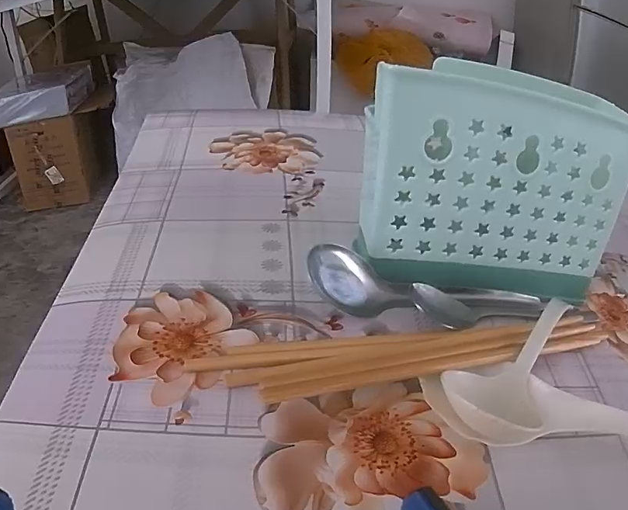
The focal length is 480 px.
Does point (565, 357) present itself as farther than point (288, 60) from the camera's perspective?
No

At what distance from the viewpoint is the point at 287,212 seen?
39.0 centimetres

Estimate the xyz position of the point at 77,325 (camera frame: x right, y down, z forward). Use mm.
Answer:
(-143, 40, 263)

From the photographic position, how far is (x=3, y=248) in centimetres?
117.7

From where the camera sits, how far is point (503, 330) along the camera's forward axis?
274 mm

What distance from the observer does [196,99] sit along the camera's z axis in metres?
1.491

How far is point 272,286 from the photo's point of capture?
306mm

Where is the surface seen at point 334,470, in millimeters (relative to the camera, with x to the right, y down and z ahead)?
(12, 94, 198)

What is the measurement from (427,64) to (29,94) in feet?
4.576

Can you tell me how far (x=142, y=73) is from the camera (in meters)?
1.346

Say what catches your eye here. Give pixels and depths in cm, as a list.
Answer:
- mint green utensil holder [497, 197]: 28.0 cm

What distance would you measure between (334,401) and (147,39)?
6.164 ft

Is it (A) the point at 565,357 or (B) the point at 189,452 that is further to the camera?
(A) the point at 565,357

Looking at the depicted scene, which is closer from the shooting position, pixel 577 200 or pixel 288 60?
pixel 577 200

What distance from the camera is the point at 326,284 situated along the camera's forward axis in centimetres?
27.4

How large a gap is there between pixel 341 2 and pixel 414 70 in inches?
79.74

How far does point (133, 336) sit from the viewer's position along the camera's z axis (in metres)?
0.258

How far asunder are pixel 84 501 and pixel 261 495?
3.10 inches
